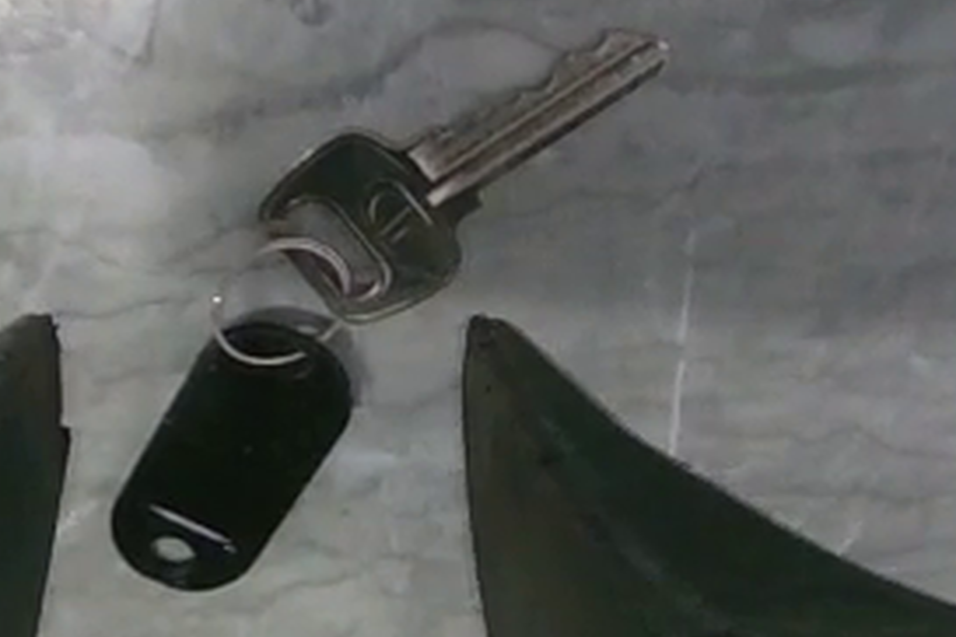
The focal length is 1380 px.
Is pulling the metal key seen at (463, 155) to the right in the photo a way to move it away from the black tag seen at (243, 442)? yes
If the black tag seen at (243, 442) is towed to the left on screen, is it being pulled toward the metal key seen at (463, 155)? no
